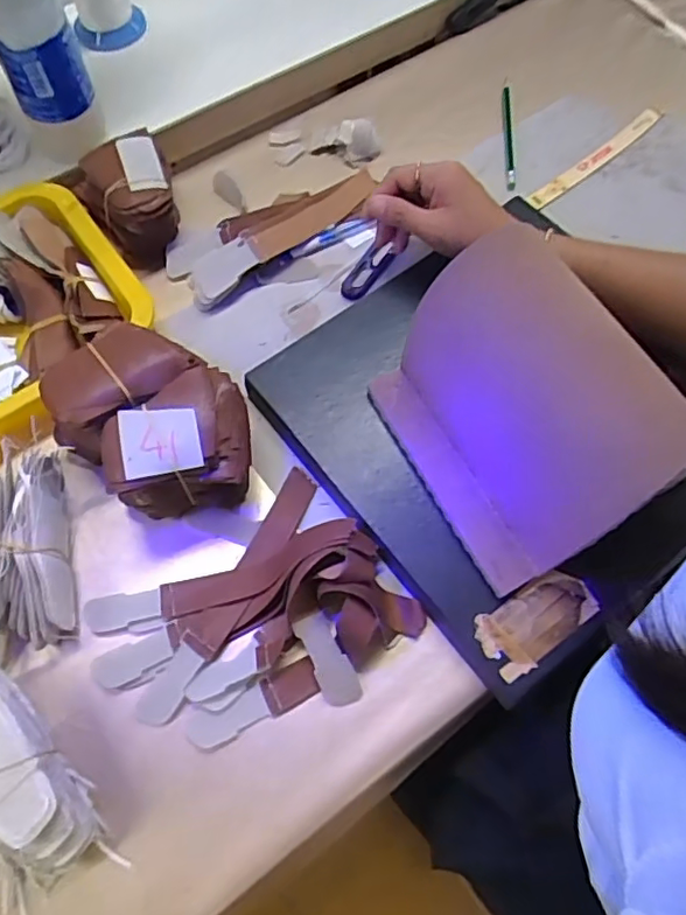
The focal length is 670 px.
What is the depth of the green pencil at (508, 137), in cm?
65.3
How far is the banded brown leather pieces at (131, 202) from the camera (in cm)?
57.6
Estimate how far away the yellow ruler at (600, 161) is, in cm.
63.9
